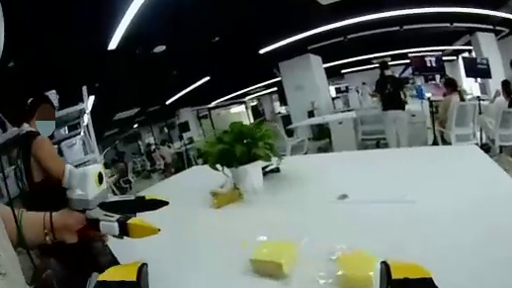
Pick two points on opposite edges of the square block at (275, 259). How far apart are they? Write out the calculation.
Physical size ~ 9.9 cm
Endpoints: (250, 259), (296, 259)
Size in the image = 296 - 250 = 46 px
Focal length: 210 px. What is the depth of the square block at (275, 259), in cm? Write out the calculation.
Distance from the camera = focal length * physical size / size in the image = 210 * 9.9 / 46 = 45.2 cm
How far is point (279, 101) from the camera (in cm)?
548.9
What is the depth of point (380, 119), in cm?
278.1
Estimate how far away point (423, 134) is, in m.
2.41
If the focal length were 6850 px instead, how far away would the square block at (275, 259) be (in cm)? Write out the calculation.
Distance from the camera = focal length * physical size / size in the image = 6850 * 9.9 / 46 = 1474.2 cm
